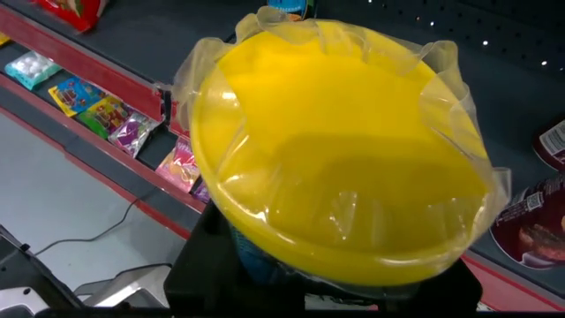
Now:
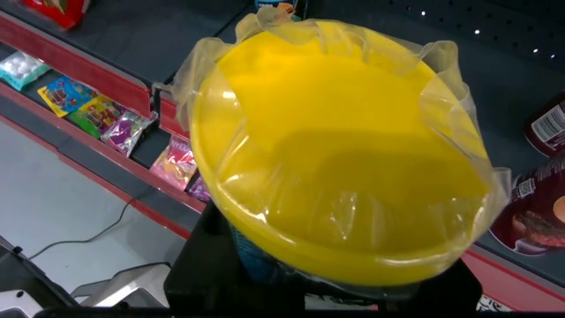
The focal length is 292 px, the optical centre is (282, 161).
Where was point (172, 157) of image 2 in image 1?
[178, 159]
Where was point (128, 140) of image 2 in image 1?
[135, 142]
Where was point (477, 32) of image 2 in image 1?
[485, 43]
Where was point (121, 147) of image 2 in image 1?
[128, 148]
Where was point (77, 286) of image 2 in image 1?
[79, 285]
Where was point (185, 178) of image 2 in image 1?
[190, 181]
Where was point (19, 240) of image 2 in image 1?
[24, 237]
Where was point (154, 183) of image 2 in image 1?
[158, 183]
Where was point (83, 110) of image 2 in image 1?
[92, 111]
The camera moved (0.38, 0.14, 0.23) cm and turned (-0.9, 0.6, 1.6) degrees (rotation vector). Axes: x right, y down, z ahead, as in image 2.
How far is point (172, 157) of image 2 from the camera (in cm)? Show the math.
Match in image 1: (178, 159)
Lens distortion: small
With the camera's turn undone = (178, 159) rotated by (0.9, -0.6, -1.6) degrees = (174, 157)
Disparity in x = 174 − 172 = 2 px, too small to triangulate
Depth ≈ 74.6 cm
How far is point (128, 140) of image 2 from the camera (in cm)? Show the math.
Match in image 1: (135, 142)
Lens distortion: small
With the camera's turn undone = (135, 142) rotated by (0.9, -0.6, -1.6) degrees = (130, 141)
Disparity in x = 130 − 128 = 2 px, too small to triangulate
Depth ≈ 76.4 cm
